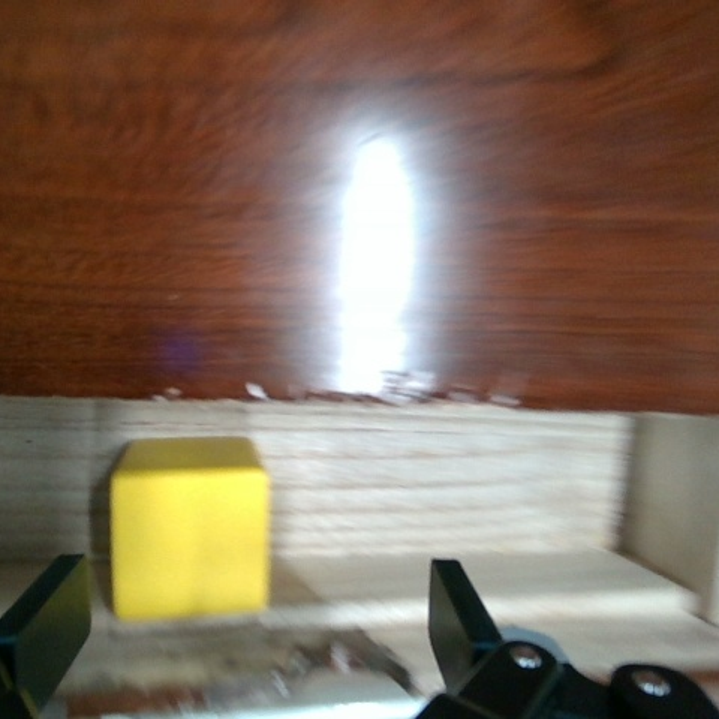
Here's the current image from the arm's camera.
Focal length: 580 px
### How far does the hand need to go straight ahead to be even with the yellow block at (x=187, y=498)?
2 cm

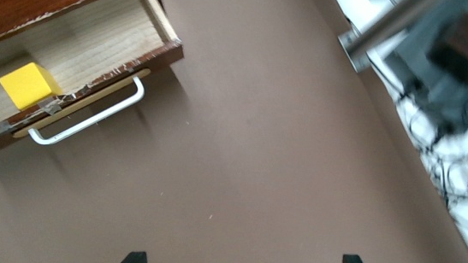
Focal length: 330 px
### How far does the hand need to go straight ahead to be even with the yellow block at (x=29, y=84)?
30 cm

